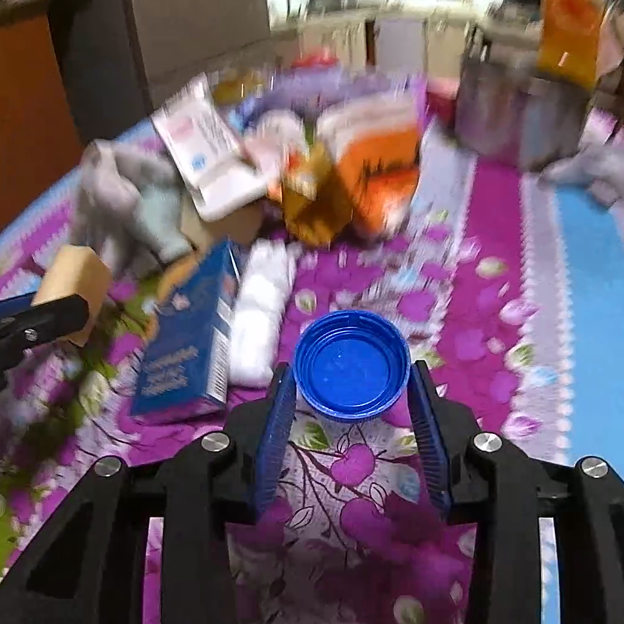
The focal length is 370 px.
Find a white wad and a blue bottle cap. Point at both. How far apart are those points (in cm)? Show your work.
White wad: pixel (259, 312), depth ≈ 16.7 cm
Blue bottle cap: pixel (351, 363), depth ≈ 12.5 cm
Offset across the image ≈ 4.5 cm
Depth offset = 16.7 − 12.5 = 4.2 cm
Total distance = √(offset across the image² + depth offset²) = √(4.5² + 4.2²) = 6.2 cm
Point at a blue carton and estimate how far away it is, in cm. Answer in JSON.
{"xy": [189, 342], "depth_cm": 14.9}
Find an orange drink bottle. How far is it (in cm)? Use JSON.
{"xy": [572, 24], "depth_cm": 29.4}
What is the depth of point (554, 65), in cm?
34.8
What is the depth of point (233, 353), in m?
0.15
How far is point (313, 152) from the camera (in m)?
0.21
